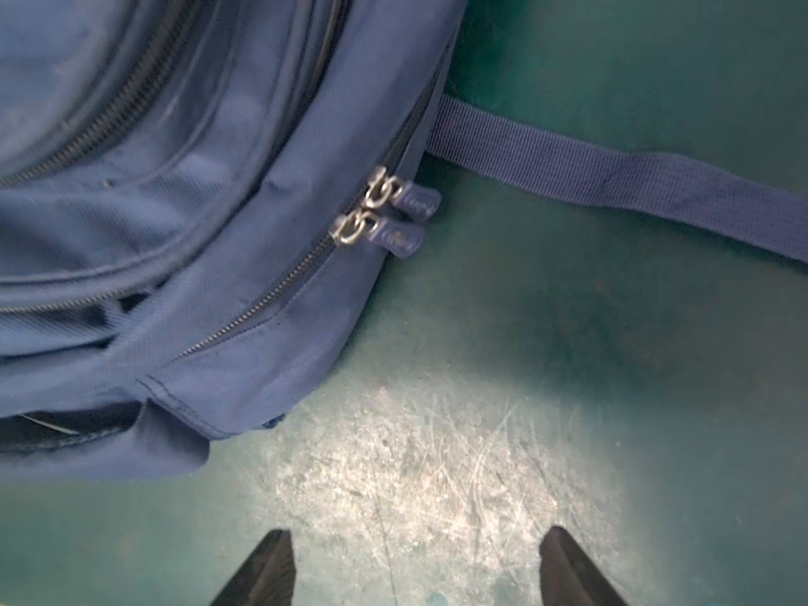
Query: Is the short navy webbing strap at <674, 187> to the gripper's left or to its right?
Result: Right
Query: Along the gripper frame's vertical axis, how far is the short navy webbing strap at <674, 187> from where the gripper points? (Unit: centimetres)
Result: Up by 5 cm
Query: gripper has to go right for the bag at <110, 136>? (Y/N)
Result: N
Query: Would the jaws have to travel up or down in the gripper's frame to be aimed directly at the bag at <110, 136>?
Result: Up
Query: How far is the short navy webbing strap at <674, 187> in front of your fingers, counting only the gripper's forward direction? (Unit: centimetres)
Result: 11 cm
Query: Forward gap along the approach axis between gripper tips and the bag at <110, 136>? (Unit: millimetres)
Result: 44 mm
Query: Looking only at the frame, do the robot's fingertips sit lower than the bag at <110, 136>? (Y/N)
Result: Y
